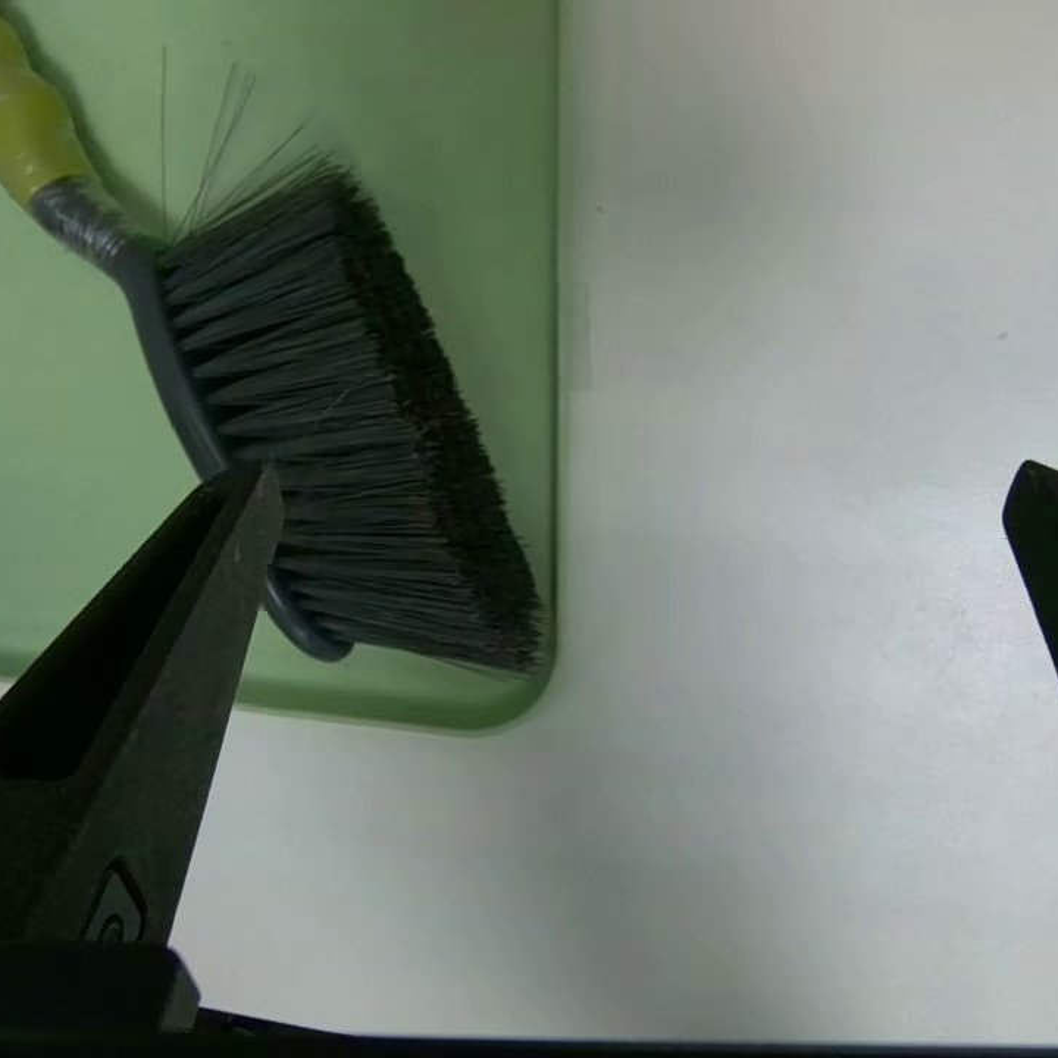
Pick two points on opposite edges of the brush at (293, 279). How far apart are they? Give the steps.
Physical span ≈ 7.9 cm
Edge pixels: (150, 372), (382, 222)
Apparent span = √((382 - 150)² + (372 - 222)²) = 276 px
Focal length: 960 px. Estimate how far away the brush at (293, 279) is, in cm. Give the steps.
Depth = focal length × physical span / apparent span = 960 × 7.9 / 276 = 27.5 cm
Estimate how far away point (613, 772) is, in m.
0.315
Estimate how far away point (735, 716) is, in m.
0.303
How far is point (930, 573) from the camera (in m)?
0.281
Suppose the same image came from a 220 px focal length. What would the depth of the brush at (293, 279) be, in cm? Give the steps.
Depth = focal length × physical span / apparent span = 220 × 7.9 / 276 = 6.3 cm
